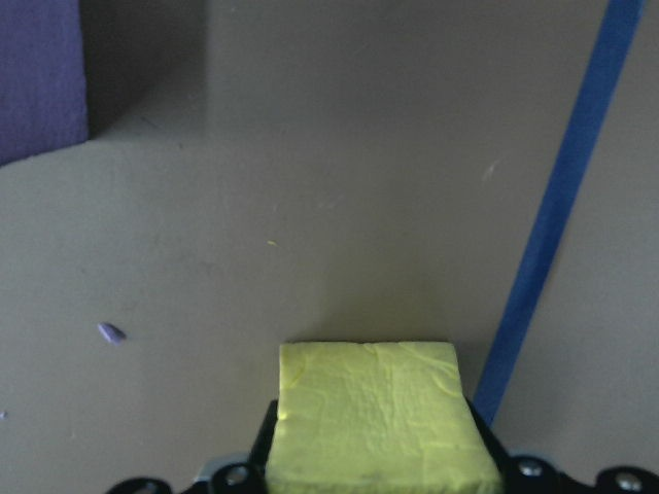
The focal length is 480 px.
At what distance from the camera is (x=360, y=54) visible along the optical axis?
0.445 ft

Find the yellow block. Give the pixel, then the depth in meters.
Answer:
[377,412], 0.132 meters

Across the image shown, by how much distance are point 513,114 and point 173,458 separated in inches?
6.74

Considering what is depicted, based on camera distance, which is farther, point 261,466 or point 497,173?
point 497,173

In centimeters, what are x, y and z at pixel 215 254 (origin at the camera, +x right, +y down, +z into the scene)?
(-3.8, 0.3, 15.5)

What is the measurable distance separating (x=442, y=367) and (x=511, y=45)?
3.86 inches

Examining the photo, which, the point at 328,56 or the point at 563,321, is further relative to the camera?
the point at 563,321

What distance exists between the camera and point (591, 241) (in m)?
0.155

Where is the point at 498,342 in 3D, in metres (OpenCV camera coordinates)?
(0.058, 0.034, 0.167)

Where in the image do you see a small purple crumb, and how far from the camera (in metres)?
[111, 330], 0.164 metres

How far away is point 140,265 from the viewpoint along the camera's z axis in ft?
0.512

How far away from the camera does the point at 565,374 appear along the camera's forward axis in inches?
6.75

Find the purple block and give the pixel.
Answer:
(36,71)

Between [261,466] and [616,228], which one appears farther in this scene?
[616,228]

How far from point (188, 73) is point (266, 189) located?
0.131 feet

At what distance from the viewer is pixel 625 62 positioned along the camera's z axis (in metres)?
0.137

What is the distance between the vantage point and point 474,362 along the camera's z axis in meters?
0.170

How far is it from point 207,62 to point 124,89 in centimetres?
2.6

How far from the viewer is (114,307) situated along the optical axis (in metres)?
0.161

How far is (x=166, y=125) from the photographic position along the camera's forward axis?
0.464 ft
